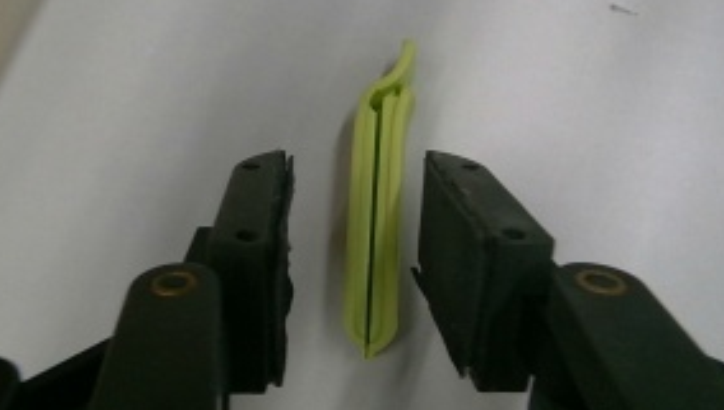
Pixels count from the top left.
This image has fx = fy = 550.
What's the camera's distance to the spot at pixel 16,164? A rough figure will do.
13 centimeters
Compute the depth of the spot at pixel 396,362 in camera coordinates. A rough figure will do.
12 centimeters
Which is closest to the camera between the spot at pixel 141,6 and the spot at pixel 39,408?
the spot at pixel 39,408
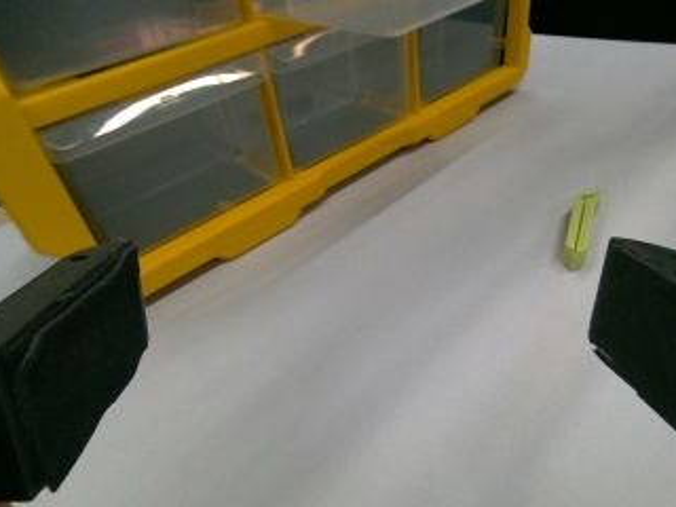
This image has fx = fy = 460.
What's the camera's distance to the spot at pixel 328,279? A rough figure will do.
25 centimeters
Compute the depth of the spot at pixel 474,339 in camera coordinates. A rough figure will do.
21 centimeters
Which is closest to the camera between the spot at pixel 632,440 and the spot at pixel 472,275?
the spot at pixel 632,440
